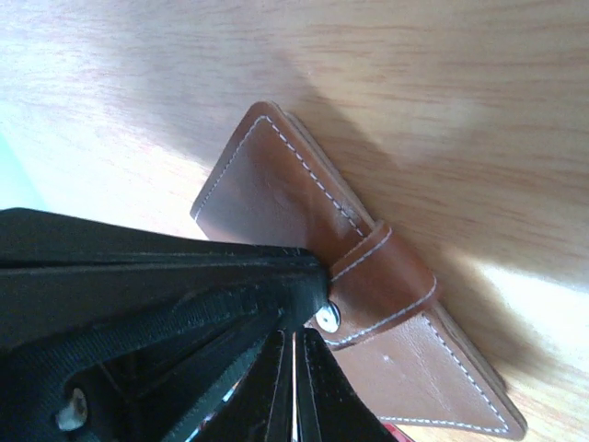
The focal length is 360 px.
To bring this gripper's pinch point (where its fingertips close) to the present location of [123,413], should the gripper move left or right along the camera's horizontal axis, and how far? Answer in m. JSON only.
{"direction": "left", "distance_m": 0.042}

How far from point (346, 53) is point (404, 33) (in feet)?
0.046

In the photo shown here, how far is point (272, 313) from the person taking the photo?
0.094m

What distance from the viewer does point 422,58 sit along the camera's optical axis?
7.0 centimetres

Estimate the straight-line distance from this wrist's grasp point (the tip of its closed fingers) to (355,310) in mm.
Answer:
19

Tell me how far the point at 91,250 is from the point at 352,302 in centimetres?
6.4

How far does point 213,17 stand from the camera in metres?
0.101

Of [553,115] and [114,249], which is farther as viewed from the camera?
[114,249]

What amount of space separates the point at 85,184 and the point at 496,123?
0.993 feet

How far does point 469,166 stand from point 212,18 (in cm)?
7.9

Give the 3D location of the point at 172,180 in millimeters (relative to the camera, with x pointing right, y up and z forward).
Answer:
(-58, 18, 175)

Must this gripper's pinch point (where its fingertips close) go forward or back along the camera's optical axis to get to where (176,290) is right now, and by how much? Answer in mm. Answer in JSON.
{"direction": "back", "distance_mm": 24}

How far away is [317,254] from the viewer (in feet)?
0.333

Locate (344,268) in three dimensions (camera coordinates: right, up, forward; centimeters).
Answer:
(1.4, -1.3, 9.3)

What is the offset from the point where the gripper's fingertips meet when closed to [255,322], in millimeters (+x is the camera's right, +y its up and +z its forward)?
(-10, 6, 1)

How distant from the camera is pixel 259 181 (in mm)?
104

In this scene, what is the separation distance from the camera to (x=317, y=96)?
0.298ft

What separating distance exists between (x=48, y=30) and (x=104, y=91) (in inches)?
1.81

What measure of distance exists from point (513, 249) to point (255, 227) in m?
0.070

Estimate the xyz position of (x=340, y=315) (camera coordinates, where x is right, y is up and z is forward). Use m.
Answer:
(0.014, -0.027, 0.101)

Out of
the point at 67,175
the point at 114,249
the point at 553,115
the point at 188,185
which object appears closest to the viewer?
the point at 553,115

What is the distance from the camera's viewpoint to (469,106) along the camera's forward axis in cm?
6.8

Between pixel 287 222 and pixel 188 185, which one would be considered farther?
pixel 188 185

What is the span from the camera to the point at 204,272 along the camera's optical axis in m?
0.080

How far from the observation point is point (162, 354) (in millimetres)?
102

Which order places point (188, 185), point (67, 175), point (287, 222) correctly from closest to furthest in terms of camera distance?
point (287, 222), point (188, 185), point (67, 175)
